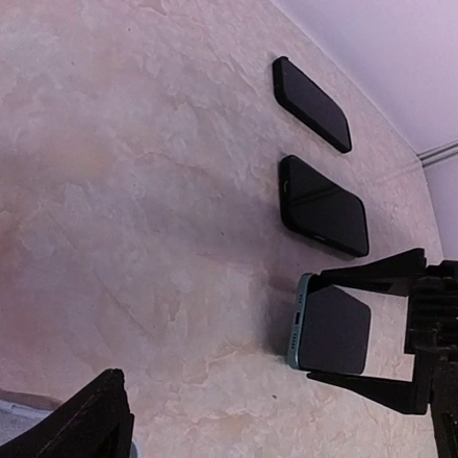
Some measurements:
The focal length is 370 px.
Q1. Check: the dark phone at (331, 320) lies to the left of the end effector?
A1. no

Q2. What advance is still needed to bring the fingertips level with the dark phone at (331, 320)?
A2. 153 millimetres more.

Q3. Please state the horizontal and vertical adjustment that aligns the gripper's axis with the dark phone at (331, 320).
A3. Move the gripper 44 millimetres right and 117 millimetres down.

